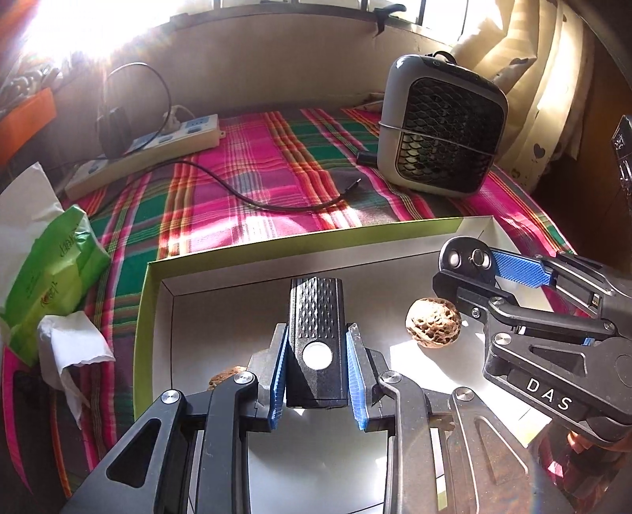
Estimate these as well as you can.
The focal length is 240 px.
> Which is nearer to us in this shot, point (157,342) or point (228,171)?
Point (157,342)
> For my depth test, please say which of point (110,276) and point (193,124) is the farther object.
Point (193,124)
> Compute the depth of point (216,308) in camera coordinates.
5.3 in
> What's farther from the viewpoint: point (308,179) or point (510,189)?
Point (510,189)
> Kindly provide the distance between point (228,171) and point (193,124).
5.1 in
